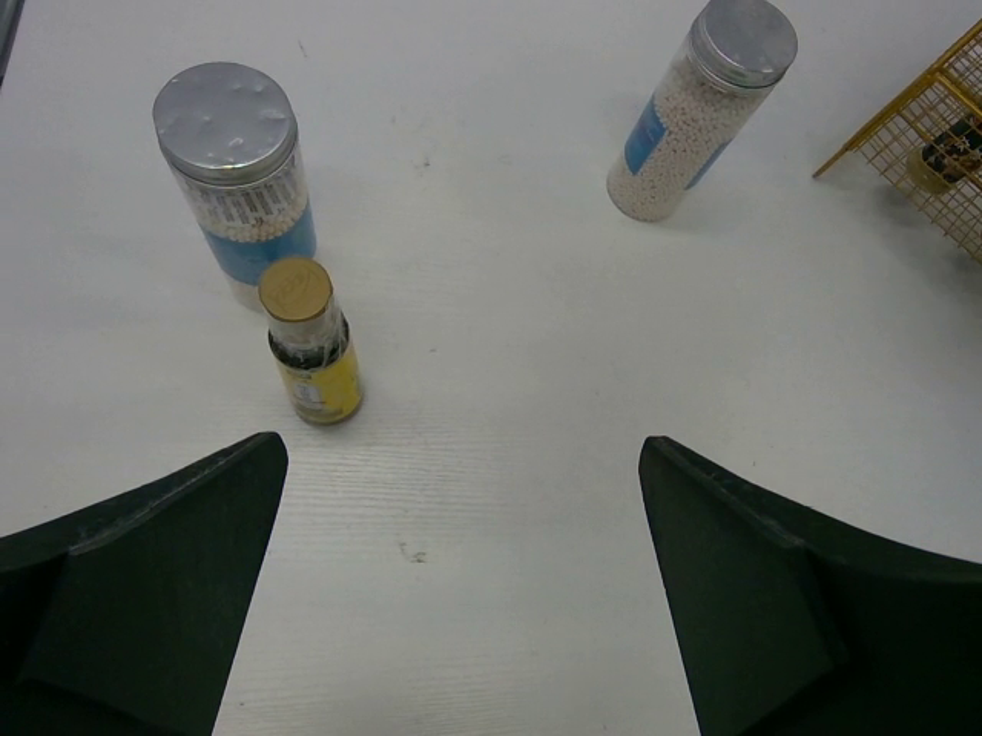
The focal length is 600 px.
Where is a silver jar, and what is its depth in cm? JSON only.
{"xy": [223, 115], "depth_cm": 25.0}
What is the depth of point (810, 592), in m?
0.072
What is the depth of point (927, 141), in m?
0.451
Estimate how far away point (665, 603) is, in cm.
36.6
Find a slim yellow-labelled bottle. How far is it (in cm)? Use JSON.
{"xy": [312, 345], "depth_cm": 25.3}
